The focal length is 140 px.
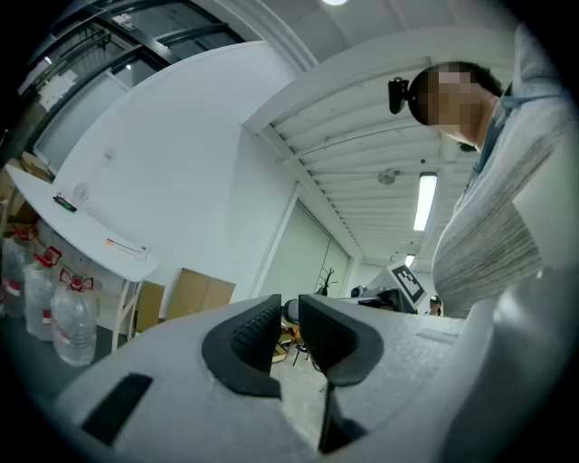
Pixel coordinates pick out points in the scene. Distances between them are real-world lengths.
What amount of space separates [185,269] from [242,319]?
1384mm

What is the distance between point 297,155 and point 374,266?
4.553 meters

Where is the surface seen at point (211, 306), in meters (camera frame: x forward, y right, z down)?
(1.205, -0.828, 0.820)

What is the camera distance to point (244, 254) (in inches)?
60.96

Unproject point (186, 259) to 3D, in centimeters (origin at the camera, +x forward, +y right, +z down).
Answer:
(107.7, -95.8, 28.6)

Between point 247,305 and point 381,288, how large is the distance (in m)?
0.169

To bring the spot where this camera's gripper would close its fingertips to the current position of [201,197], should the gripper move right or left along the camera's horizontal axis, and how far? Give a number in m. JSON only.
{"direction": "left", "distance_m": 0.859}

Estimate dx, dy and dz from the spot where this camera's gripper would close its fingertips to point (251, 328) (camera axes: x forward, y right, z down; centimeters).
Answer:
(-4.2, -3.1, 0.5)

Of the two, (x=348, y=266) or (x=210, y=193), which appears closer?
(x=210, y=193)

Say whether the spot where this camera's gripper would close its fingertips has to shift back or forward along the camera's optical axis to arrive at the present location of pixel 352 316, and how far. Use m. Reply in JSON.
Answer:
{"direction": "back", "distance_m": 0.044}

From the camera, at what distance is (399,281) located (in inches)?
5.62

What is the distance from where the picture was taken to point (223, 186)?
52.05 inches

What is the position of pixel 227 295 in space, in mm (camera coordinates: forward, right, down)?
(1361, -699, 751)

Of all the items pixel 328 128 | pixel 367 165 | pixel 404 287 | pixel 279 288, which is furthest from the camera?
pixel 279 288

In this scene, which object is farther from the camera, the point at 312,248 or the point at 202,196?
the point at 312,248

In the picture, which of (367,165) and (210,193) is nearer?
(210,193)

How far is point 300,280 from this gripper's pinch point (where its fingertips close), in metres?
2.664

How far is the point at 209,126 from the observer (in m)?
1.111

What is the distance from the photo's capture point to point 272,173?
1802mm

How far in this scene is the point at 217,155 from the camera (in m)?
1.231

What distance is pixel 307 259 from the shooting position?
2.716 metres

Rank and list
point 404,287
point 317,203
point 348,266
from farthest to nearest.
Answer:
point 348,266 → point 317,203 → point 404,287

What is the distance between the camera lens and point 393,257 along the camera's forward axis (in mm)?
3837

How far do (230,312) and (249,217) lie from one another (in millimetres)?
1578

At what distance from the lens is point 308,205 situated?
2.619 metres

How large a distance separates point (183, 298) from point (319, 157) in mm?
2414

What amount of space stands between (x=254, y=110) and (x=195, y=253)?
1.914 metres
